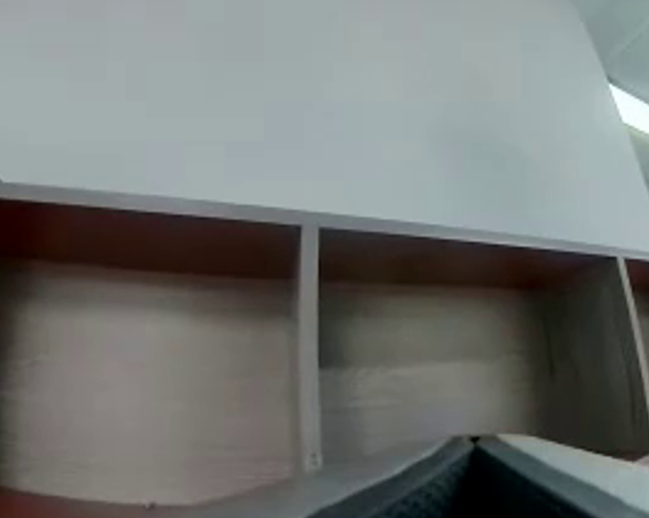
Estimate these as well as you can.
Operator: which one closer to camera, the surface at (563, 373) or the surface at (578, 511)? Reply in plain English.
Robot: The surface at (578, 511), by the look of it.
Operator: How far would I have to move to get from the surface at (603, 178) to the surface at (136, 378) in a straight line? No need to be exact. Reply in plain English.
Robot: About 72cm apart.
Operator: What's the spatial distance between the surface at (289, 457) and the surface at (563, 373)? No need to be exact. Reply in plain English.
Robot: Close to 31cm.
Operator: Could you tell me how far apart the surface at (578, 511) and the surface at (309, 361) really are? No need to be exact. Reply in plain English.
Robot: Straight line: 18cm.
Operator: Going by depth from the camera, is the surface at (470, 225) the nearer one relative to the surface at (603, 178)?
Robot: yep
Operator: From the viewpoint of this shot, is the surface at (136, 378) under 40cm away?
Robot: yep
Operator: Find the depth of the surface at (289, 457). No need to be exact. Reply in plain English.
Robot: About 33cm.
